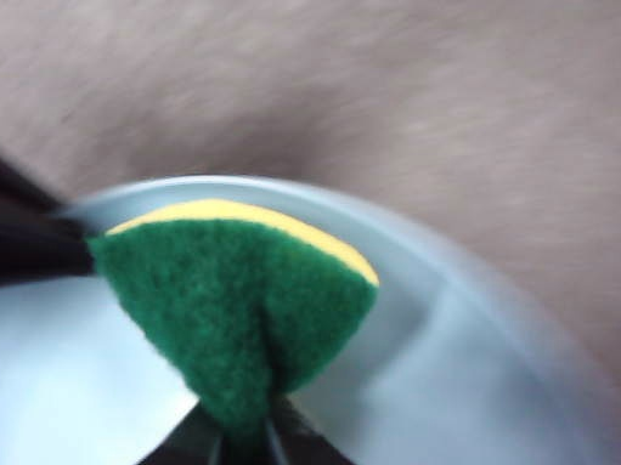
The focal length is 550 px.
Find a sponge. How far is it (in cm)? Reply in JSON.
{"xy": [241, 305], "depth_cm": 13.8}
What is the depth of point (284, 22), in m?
0.336
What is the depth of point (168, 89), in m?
0.330
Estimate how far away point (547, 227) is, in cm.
26.8
